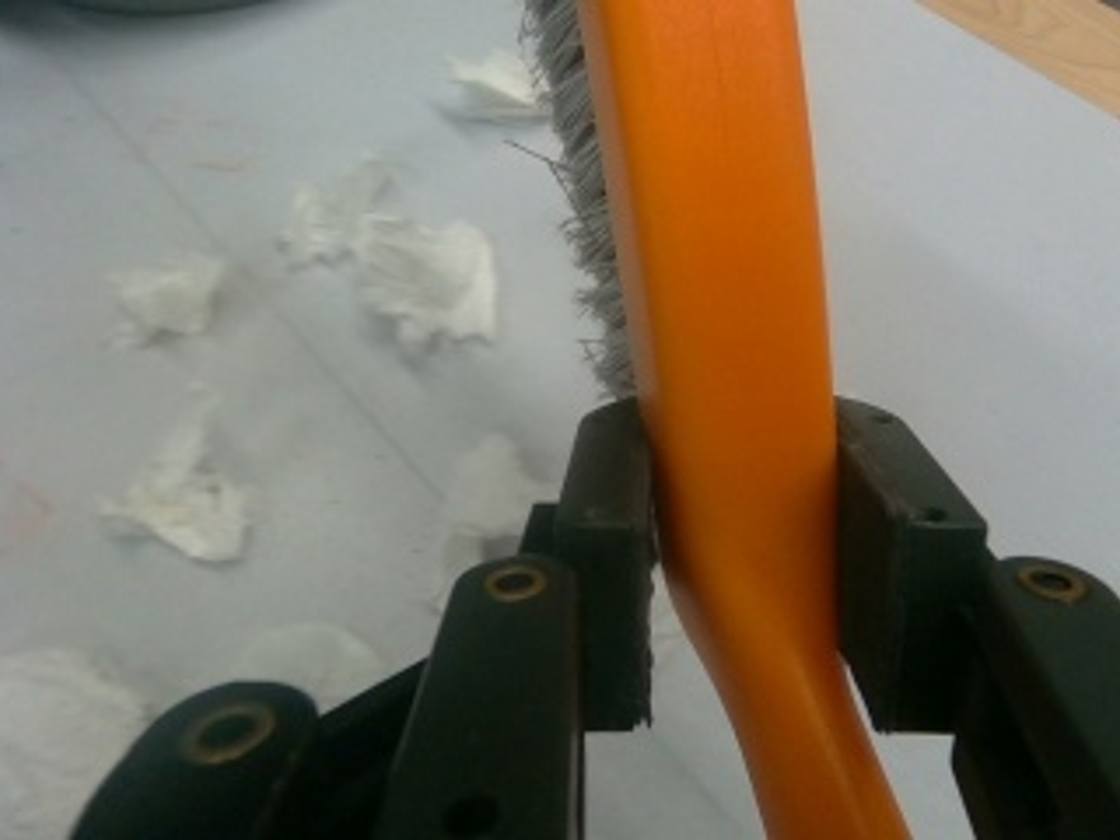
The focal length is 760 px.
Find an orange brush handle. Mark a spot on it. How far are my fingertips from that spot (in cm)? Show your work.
Where the fingertips would meet: at (727, 463), depth ≈ 11.2 cm
Orange brush handle: at (698, 61), depth ≈ 7.9 cm
Forward = object depth − fingertip depth = 7.9 − 11.2 = -3.3 cm
Right of the fingertips ≈ -0.6 cm
Down from the fingertips ≈ -4.4 cm
Total distance = √(forward² + right² + down²) = √((-3.3)² + (-0.6)² + (-4.4)²) = 5.5 cm
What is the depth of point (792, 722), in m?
0.089
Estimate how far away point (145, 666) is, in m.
0.202
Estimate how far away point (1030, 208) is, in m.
0.285
